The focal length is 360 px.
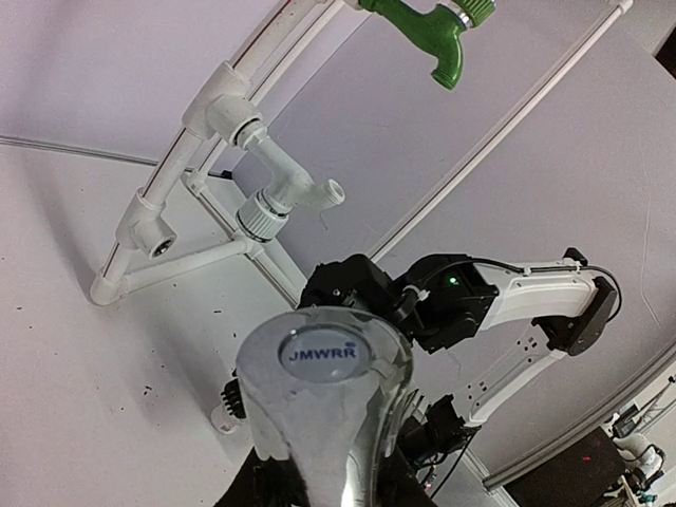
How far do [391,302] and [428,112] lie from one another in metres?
0.573

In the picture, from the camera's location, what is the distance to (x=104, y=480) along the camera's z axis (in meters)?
0.243

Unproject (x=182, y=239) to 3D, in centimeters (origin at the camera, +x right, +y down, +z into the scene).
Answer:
(-26.0, -1.4, 60.3)

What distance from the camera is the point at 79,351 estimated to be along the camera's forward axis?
0.321 metres

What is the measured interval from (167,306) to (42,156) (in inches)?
13.37

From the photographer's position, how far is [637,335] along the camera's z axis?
0.537 m

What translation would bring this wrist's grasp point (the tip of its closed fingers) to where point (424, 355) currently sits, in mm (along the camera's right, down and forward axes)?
(210, 188, 661)

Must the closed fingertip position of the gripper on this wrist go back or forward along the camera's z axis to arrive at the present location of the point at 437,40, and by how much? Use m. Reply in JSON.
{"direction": "forward", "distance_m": 0.124}

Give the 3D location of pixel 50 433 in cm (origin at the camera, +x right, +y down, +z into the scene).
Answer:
(-26.1, 17.4, 23.4)

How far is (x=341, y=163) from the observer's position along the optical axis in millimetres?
830

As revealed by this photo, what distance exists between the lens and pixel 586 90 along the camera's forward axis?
22.43 inches

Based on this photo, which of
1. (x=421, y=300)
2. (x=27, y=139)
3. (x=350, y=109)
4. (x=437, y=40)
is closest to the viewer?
(x=437, y=40)

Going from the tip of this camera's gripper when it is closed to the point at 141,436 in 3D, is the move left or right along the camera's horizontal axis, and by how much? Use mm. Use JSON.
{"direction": "left", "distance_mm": 198}

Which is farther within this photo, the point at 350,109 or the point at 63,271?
the point at 350,109

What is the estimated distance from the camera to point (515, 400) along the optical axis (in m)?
0.660

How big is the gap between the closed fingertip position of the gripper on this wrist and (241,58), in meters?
0.266

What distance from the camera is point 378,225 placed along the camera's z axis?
2.592 ft

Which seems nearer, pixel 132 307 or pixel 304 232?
pixel 132 307

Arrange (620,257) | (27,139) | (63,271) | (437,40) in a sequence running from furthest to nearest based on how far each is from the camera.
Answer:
(620,257) > (27,139) > (63,271) > (437,40)

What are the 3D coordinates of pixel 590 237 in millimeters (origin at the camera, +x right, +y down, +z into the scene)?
(523, -20, 588)

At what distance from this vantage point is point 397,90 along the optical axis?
2.514 ft

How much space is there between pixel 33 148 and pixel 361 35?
777mm

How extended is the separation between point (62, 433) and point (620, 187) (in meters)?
0.942

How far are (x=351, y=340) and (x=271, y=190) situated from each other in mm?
230

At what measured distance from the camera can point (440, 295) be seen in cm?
31.3

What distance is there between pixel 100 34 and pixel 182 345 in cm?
50.6

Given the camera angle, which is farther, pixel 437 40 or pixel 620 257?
pixel 620 257
